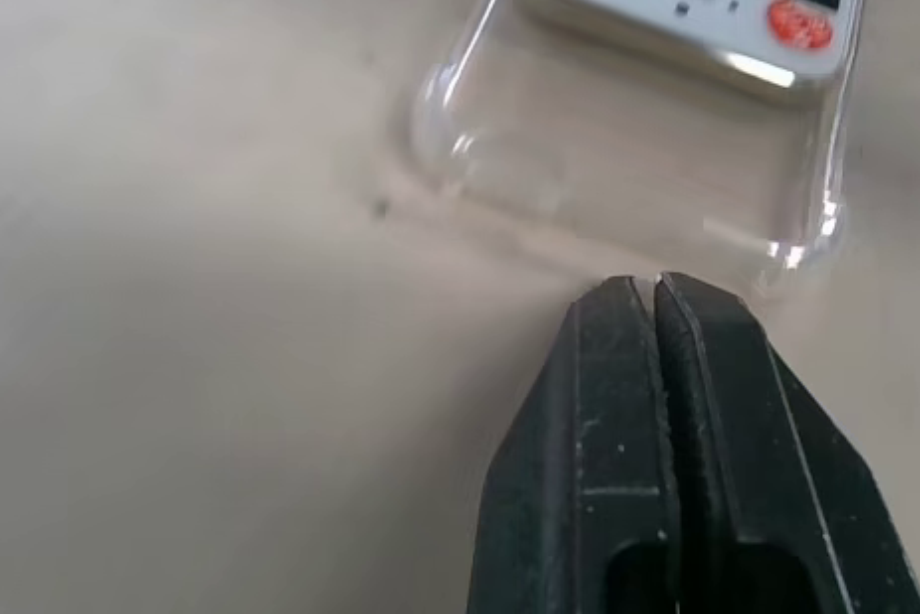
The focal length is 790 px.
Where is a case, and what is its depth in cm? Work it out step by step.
Location: (557, 120)
Edge pixels: (471, 16), (842, 221)
Apparent size = sqrt((842 - 471)^2 + (221 - 16)^2) = 424 px
Physical size ≈ 6.3 cm
Depth = focal length * physical size / apparent size = 790 * 6.3 / 424 = 11.7 cm
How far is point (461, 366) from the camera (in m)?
0.10
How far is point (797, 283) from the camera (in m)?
0.11
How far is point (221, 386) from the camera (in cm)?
8.9
